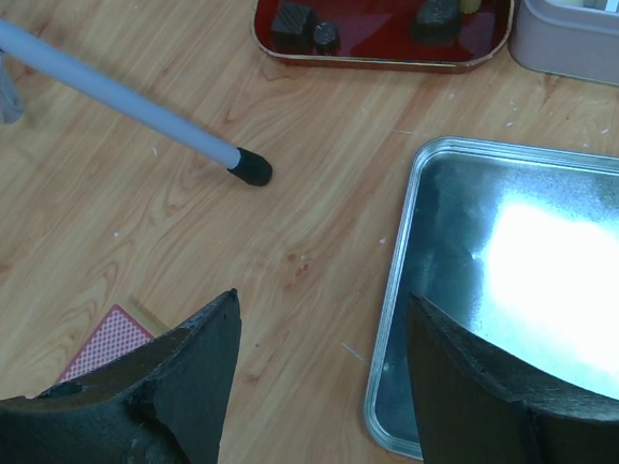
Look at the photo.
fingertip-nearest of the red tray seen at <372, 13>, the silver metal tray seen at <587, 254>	The silver metal tray.
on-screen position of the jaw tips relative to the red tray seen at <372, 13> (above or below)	Below.
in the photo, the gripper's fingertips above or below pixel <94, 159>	Below.
